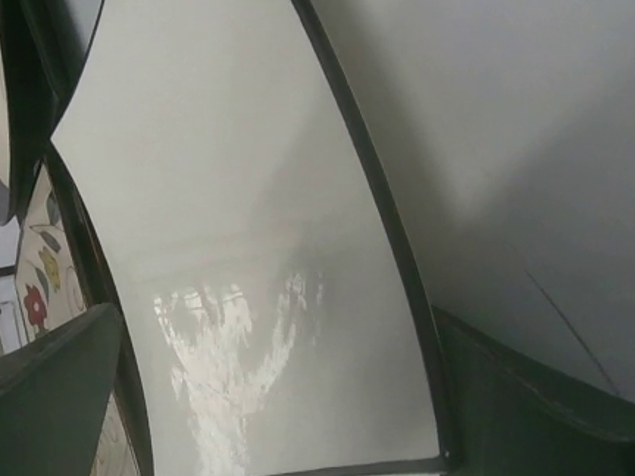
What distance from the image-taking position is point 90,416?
127 millimetres

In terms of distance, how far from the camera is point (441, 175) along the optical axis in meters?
0.132

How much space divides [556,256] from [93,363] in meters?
0.102

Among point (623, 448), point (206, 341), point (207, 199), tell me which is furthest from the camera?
point (206, 341)

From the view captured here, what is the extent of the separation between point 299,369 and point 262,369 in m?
0.023

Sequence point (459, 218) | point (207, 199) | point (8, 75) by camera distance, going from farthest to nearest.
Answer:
point (8, 75) > point (207, 199) > point (459, 218)

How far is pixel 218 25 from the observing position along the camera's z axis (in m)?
0.182

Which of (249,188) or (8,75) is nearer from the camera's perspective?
(249,188)

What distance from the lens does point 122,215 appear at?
0.899 feet

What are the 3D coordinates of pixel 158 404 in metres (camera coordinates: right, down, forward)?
(-0.080, 0.083, 0.276)

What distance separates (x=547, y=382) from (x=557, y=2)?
0.067m

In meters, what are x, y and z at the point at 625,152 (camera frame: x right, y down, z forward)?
(0.052, -0.015, 0.103)

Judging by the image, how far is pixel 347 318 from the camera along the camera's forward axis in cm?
15.8

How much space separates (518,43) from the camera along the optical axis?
114 mm

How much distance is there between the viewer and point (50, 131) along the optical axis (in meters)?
0.325

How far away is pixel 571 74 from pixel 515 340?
5.4 centimetres

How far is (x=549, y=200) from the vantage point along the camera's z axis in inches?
4.50

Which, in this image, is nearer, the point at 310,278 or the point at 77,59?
the point at 310,278

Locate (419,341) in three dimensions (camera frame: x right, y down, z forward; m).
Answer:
(0.024, 0.025, 0.136)

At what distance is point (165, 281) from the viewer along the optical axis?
0.251 meters

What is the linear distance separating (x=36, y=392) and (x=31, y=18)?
283 millimetres

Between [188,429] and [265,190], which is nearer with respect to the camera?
[265,190]

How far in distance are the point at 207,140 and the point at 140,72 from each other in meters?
0.059
